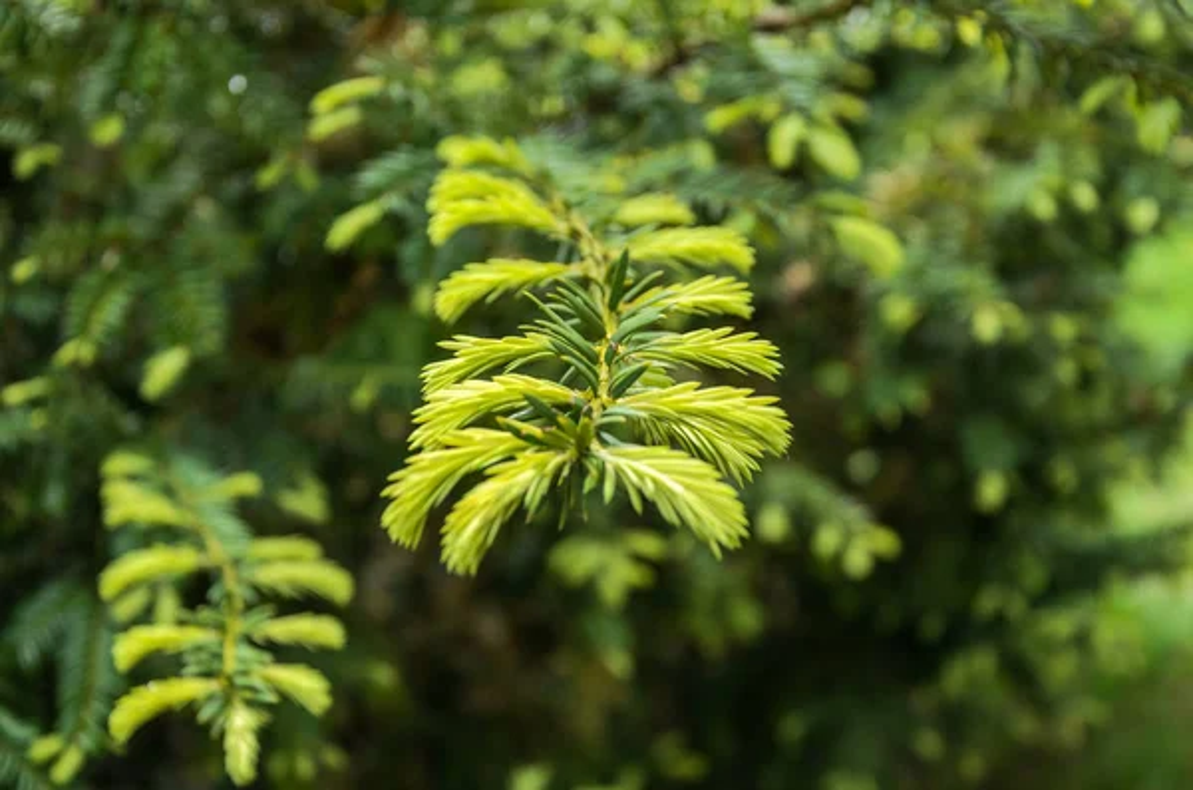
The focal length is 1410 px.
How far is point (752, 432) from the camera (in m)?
0.30
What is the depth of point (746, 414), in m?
0.30
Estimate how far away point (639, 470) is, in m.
0.29
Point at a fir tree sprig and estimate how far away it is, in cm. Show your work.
Position in the image: (585, 365)
Edge pixels: (549, 174), (581, 508)
Size in pixels = √((581 − 549)² + (508 − 174)²) = 336 px
Real size ≈ 7.5 cm
Depth = focal length × real size / size in pixels = 1410 × 7.5 / 336 = 31.5 cm
